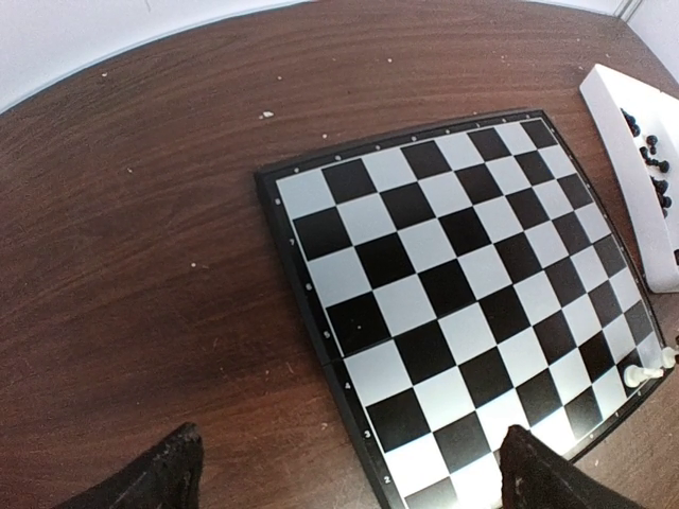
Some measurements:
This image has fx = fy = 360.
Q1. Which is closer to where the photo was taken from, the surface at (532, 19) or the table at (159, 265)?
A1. table at (159, 265)

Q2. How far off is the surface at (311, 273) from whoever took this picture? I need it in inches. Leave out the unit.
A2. 8.8

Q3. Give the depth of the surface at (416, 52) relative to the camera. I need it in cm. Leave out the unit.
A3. 32.6

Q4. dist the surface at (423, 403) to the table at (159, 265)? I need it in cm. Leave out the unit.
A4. 20.2

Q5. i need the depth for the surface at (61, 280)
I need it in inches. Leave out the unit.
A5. 8.7

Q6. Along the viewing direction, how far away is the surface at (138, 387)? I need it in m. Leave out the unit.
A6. 0.204

